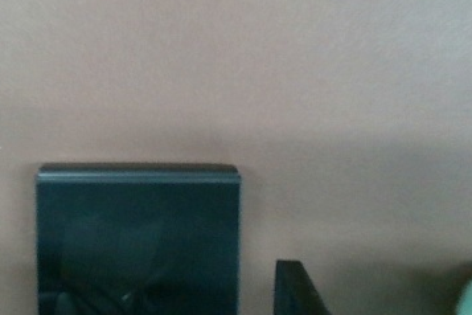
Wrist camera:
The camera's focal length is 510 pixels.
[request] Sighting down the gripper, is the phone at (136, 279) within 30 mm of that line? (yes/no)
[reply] Yes
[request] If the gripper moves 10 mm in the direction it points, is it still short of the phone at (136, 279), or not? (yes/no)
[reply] Yes
